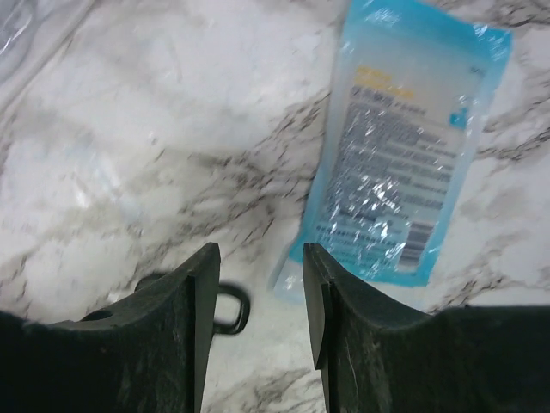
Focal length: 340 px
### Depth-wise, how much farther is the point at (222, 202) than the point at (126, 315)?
11.7 cm

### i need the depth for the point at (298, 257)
19.3 cm

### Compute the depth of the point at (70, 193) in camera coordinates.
18.1 cm

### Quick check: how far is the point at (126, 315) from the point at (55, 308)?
15.8 cm

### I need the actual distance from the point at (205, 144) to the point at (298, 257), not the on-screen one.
8.1 cm

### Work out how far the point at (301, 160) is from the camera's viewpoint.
18.9 cm

